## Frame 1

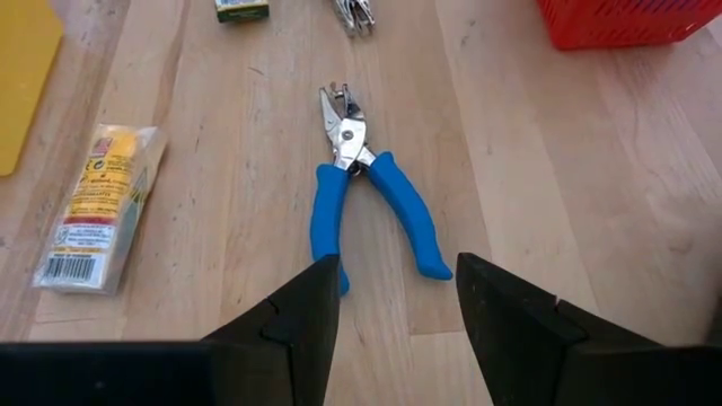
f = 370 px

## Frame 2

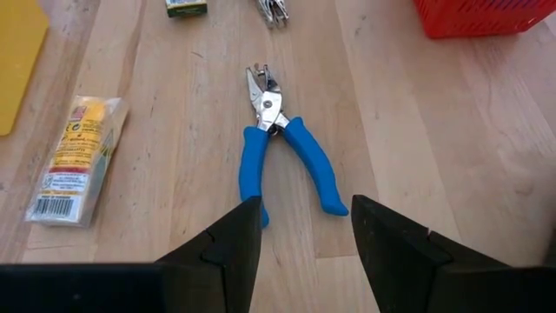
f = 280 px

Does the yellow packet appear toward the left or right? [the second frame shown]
Left

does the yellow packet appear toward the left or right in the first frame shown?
Left

